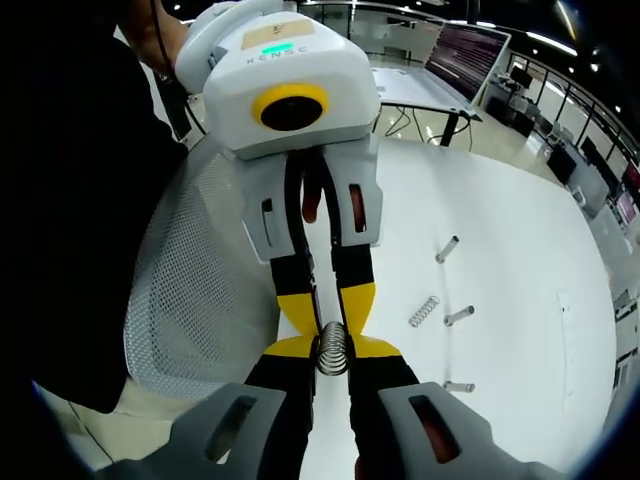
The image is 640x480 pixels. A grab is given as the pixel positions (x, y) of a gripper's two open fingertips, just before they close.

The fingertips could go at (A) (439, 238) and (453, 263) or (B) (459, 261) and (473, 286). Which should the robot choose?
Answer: A

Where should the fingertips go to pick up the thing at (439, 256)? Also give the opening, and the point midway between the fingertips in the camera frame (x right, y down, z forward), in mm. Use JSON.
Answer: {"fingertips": [[435, 236], [458, 265]], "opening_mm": 57, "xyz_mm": [174, 9, 276]}

